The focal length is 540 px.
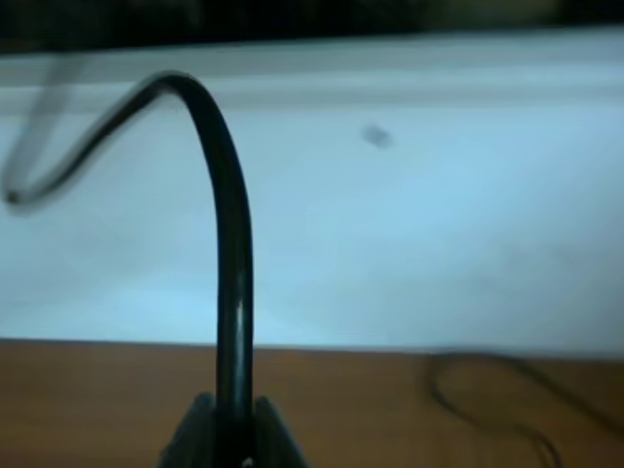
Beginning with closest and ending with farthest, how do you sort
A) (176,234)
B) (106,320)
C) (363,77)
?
1. (363,77)
2. (176,234)
3. (106,320)

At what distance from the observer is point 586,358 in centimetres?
71.3

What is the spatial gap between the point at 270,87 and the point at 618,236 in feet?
1.21

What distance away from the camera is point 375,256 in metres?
0.58

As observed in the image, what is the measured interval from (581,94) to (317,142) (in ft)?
0.68

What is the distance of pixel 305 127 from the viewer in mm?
459

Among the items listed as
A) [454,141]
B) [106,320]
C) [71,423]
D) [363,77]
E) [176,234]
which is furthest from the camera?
[106,320]

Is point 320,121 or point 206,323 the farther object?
point 206,323

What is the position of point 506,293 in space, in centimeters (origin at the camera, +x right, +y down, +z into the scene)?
(20.9, 6.4, 62.9)

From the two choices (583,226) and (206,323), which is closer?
(583,226)

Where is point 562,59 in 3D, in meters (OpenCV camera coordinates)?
(0.188, -0.133, 0.436)

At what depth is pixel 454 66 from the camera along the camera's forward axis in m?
0.44

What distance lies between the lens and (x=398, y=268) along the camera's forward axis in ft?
1.95

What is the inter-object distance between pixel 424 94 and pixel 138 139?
0.24 meters

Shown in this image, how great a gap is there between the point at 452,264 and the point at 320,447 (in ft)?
0.82

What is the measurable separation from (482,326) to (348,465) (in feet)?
0.74

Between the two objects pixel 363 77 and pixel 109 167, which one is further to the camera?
pixel 109 167

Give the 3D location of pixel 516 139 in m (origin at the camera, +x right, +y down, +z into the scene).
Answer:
(0.167, -0.079, 0.475)

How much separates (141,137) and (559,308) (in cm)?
49.3

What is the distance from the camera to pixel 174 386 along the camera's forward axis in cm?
66.2

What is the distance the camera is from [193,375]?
0.67 m

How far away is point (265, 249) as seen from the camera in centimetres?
57.2

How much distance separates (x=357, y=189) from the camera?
0.51 meters
